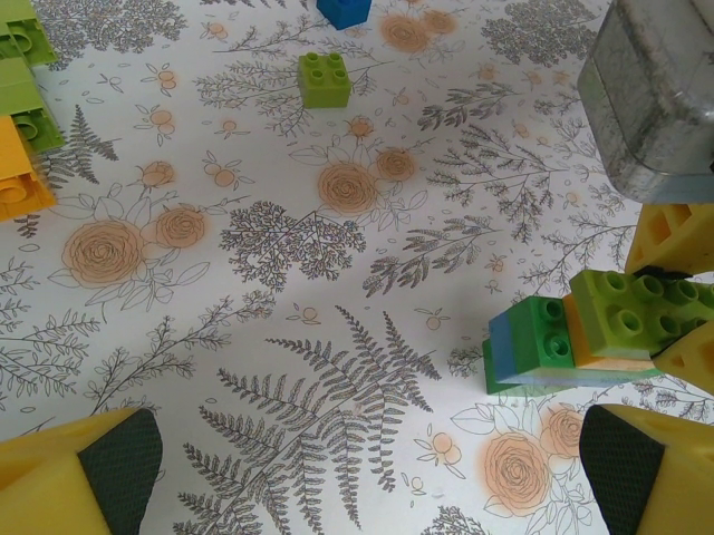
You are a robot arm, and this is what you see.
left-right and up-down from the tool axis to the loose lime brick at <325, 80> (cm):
left: 3, up: 6
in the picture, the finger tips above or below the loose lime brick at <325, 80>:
below
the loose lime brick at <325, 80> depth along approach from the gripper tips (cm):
26
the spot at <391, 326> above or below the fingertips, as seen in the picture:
above
